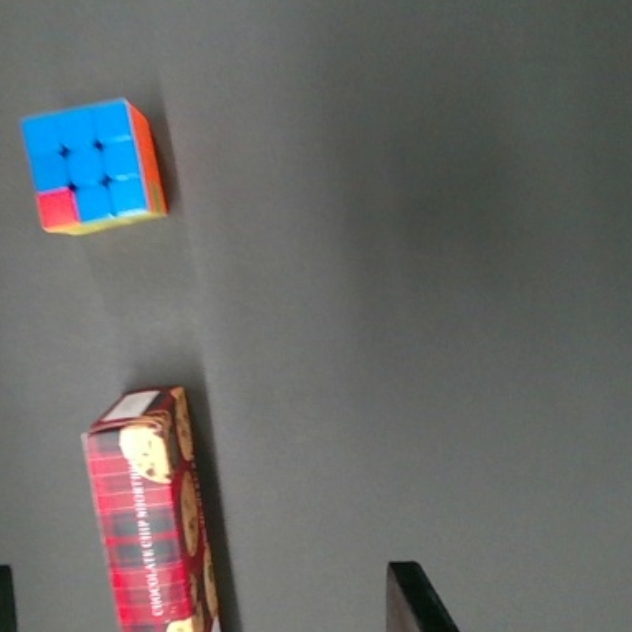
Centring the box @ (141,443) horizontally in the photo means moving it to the right.
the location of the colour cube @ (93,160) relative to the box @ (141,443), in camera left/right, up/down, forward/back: 0.9in to the left, 5.5in up and 0.0in forward
